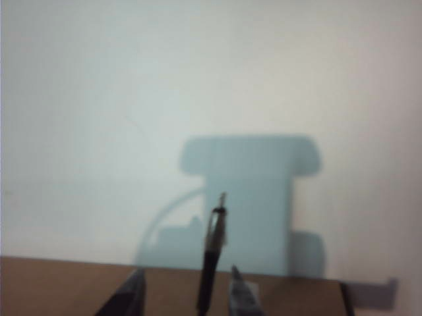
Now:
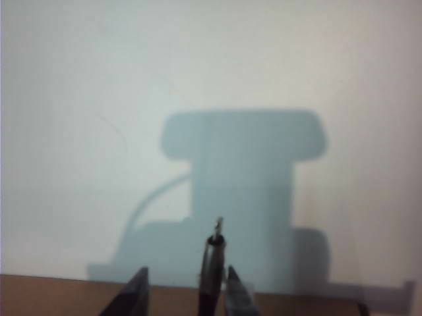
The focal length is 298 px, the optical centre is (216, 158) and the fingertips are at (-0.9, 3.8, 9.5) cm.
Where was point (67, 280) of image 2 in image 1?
[91, 264]
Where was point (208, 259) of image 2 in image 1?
[213, 224]
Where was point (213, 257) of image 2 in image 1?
[217, 222]
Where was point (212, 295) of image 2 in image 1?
[215, 253]
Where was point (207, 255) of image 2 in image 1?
[212, 220]
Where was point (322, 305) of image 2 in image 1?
[310, 286]
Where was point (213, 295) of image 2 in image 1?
[216, 252]
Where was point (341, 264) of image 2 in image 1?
[333, 259]
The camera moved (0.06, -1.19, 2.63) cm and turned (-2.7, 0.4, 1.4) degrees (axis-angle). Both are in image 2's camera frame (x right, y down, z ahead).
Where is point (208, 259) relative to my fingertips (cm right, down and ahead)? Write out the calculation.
Same point in image 1: (213, 224)
Lens distortion: small
Corrected for the turn = (213, 224) rotated by (2.7, -0.4, -1.4) degrees = (212, 209)
Disparity in y = 209 − 259 = -50 px
Pixels from centre = 209 − 158 = 51 px
Depth = (focal length × move down − pixels from centre × move ahead) ÷ disparity = (298 × (-1.19) − 51 × 2.63) ÷ (-50) = (-354.62 − 134.13) ÷ (-50) = -488.75 ÷ (-50) = 9.8 cm
Right of the camera = (x − centre x) × depth ÷ focal length = (208 − 216) × 9.8 ÷ 298 = -0.3 cm
Down from the camera = (y − centre y) × depth ÷ focal length = (259 − 158) × 9.8 ÷ 298 = 3.3 cm
Offset = (right, down, depth) − fingertips = (-0.3, 3.3, 9.8) − (-0.9, 3.8, 9.5) = (0.6, -0.5, 0.3) cm
If I closed now, would that point be between the fingertips? yes
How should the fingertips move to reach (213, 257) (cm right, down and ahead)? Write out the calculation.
Same point in image 1: (217, 222)
Lens distortion: small
Corrected for the turn = (217, 222) rotated by (2.7, -0.4, -1.4) degrees = (216, 207)
Disparity in y = 207 − 257 = -50 px
Pixels from centre = 207 − 158 = 49 px
Depth = (focal length × move down − pixels from centre × move ahead) ÷ disparity = (298 × (-1.19) − 49 × 2.63) ÷ (-50) = (-354.62 − 128.87) ÷ (-50) = -483.49 ÷ (-50) = 9.7 cm
Right of the camera = (x − centre x) × depth ÷ focal length = (213 − 216) × 9.7 ÷ 298 = -0.1 cm
Down from the camera = (y − centre y) × depth ÷ focal length = (257 − 158) × 9.7 ÷ 298 = 3.2 cm
Offset = (right, down, depth) − fingertips = (-0.1, 3.2, 9.7) − (-0.9, 3.8, 9.5) = (0.8, -0.6, 0.2) cm
If I closed now, would that point be between the fingertips? yes
